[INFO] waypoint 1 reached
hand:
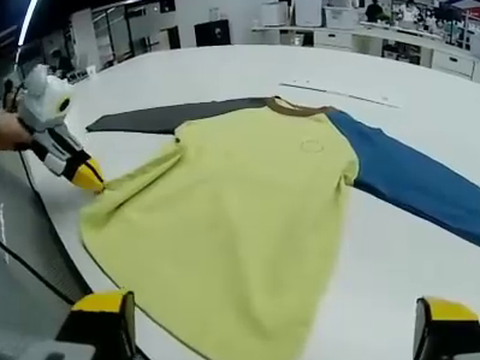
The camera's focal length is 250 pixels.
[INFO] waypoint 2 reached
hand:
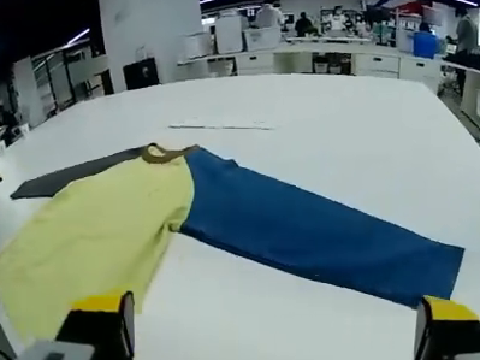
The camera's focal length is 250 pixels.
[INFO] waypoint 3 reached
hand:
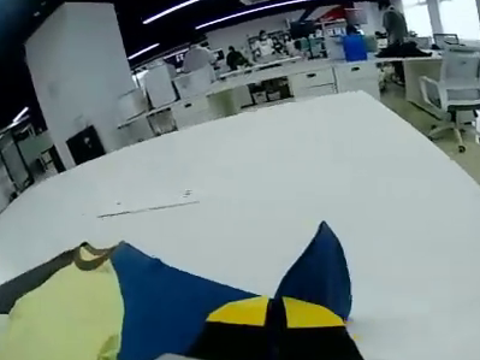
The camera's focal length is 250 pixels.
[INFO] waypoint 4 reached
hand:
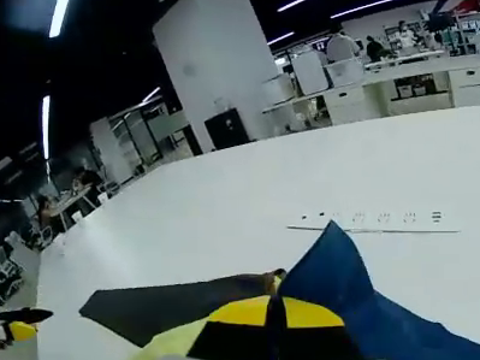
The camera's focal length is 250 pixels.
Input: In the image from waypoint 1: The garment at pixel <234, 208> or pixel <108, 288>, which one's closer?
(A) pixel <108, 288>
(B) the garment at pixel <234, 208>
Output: (A)
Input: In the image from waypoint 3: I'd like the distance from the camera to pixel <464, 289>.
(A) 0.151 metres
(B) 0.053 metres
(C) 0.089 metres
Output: (A)
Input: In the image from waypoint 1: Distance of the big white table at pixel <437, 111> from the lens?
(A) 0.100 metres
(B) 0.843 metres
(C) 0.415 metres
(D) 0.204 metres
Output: (C)
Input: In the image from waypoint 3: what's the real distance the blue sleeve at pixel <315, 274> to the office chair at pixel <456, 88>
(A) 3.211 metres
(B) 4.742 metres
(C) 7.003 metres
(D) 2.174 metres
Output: (D)
